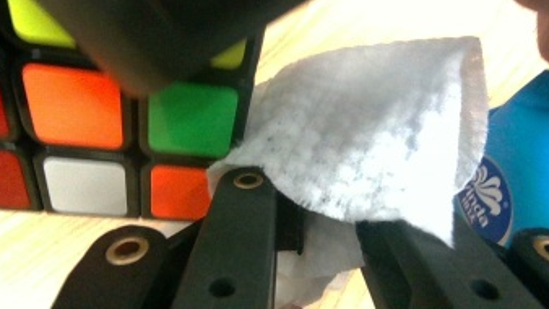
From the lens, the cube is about 5.1 centimetres away.
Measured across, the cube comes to 1.3 centimetres.
